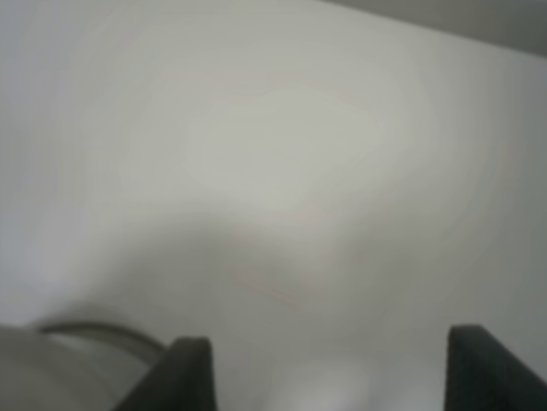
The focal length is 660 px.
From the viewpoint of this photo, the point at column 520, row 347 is 0.237 meters away.
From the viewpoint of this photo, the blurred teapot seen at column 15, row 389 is 0.133 meters away.
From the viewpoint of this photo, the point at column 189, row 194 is 0.248 meters away.
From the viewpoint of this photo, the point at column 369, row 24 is 0.275 meters away.
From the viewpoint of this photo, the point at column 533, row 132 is 0.263 meters away.
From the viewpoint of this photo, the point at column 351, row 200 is 0.250 meters away.
